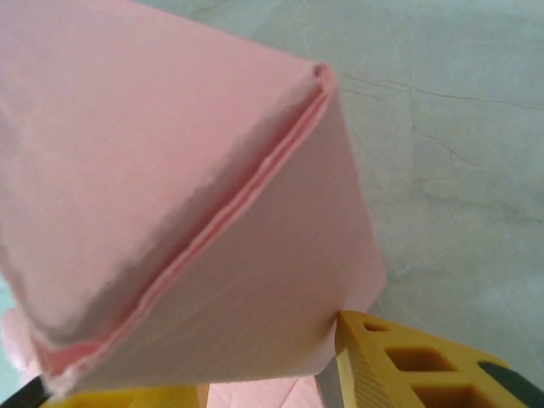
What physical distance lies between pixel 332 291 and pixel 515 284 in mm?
72

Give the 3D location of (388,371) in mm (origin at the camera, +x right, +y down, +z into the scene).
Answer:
(22, 30, 61)

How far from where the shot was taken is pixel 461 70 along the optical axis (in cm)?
13.1

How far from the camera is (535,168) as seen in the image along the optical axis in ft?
0.38

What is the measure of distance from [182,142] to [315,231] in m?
0.03

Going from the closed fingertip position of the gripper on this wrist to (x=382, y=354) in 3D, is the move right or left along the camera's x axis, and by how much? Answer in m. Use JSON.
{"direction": "right", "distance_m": 0.021}

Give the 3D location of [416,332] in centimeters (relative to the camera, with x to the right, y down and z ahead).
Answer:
(3.4, 2.9, 7.5)

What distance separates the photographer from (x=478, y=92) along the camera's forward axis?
0.13 metres

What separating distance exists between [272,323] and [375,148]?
0.319 ft

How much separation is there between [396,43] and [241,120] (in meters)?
0.13

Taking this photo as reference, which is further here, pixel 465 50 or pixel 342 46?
pixel 342 46

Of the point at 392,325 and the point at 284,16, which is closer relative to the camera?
the point at 392,325

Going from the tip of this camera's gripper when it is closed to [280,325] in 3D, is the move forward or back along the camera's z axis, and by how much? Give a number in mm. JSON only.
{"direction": "back", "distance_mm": 22}

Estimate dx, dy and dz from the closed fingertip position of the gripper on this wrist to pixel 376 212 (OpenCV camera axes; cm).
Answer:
(4.3, -3.2, 4.2)

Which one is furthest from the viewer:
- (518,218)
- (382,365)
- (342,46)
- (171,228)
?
(342,46)

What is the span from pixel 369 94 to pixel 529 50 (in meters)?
0.06

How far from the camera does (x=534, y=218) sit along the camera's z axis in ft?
0.37

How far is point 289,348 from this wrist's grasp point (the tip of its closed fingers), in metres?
0.01

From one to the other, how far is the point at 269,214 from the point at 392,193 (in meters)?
0.10

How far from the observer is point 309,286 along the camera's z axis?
7.2 cm

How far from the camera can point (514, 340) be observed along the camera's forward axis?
0.11 meters

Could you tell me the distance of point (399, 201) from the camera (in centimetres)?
13.2

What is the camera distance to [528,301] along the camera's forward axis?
109 millimetres

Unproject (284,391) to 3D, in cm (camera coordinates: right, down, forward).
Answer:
(0.7, 7.7, 13.8)

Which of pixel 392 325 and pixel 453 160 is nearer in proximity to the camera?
pixel 392 325

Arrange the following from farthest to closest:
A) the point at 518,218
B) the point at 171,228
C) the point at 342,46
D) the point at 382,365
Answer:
the point at 342,46
the point at 518,218
the point at 382,365
the point at 171,228

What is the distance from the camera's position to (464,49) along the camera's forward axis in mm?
131
